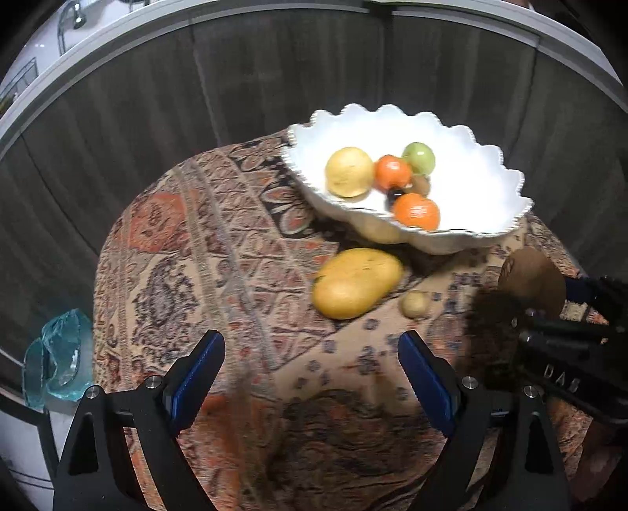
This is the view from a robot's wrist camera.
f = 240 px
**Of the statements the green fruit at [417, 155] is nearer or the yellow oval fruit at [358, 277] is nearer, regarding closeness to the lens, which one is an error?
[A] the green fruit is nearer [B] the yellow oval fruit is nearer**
A

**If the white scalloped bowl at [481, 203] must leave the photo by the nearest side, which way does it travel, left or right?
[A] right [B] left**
A

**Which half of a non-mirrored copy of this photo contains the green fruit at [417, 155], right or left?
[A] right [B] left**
A

